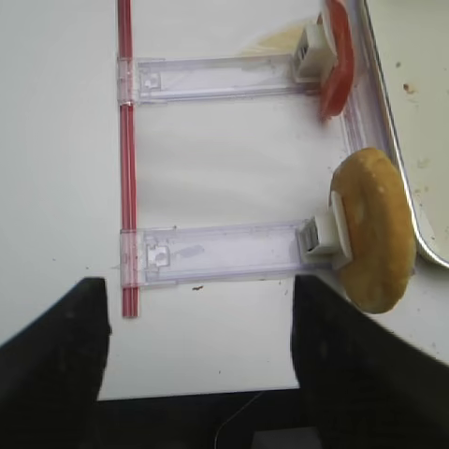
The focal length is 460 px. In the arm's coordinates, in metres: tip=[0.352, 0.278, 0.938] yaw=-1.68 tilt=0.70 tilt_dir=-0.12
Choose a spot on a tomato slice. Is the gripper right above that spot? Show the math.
Tomato slice: pixel (345, 60)
Where the gripper would land: (195, 337)
Gap right in the image ≈ 0.097 m
Gap up in the image ≈ 0.169 m
Image right, in the arm's axes = (cos(yaw), sin(yaw)) = (cos(-1.68), sin(-1.68)) = (-0.109, -0.994)
Image up, in the arm's axes = (-sin(yaw), cos(yaw)) = (0.994, -0.109)
Move = gap right × image right + gap up × image up = 0.097 × (-0.109, -0.994) + 0.169 × (0.994, -0.109) = (0.157, -0.115) m
Target = tip + move = (0.352, 0.278) + (0.157, -0.115) = (0.509, 0.163) m
Length of the move = √(0.157² + (-0.115)²) = 0.195 m
Lined up (within 0.02 m)? 0.195 ≥ 0.02, so no
